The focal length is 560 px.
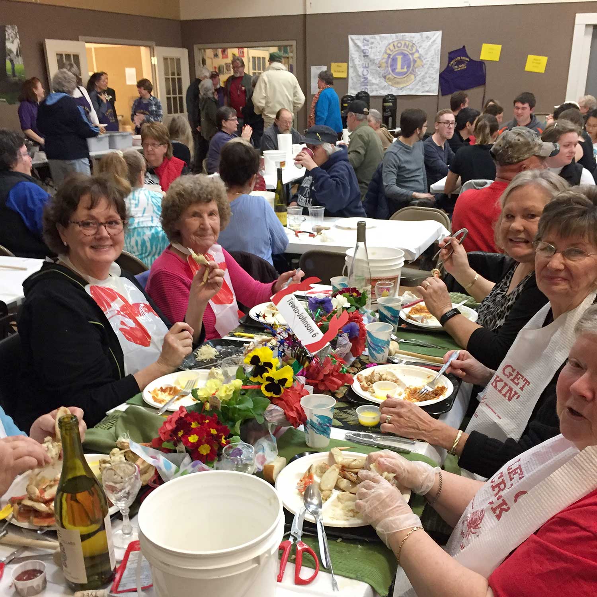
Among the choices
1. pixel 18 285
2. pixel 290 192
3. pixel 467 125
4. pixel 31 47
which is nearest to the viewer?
pixel 18 285

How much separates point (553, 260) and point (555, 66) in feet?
31.0

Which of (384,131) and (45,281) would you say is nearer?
(45,281)

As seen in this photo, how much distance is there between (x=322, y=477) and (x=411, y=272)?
2552mm

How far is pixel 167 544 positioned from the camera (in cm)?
93

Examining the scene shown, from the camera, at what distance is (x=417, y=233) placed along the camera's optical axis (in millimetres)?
3893

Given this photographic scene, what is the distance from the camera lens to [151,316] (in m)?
2.23

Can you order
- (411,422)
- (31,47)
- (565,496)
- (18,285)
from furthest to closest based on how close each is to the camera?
(31,47), (18,285), (411,422), (565,496)

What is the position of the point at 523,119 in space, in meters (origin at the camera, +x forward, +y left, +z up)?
(7.11, -2.88, 2.29)

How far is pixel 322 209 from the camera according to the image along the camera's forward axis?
419 centimetres

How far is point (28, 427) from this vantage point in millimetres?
1871

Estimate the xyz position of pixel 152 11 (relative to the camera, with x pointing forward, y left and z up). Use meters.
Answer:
(10.94, 2.87, 5.64)

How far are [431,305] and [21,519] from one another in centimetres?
156

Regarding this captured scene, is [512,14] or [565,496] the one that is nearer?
[565,496]

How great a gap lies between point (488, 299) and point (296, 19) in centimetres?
994

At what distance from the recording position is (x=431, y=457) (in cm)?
144

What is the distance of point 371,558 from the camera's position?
1070 mm

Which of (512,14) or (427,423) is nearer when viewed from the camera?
(427,423)

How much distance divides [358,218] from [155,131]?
206 cm

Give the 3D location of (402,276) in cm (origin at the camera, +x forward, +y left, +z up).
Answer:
(356, -67, 14)

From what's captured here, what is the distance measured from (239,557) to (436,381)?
112 cm

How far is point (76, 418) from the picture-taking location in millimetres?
989

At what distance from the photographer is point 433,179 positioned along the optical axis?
21.2ft
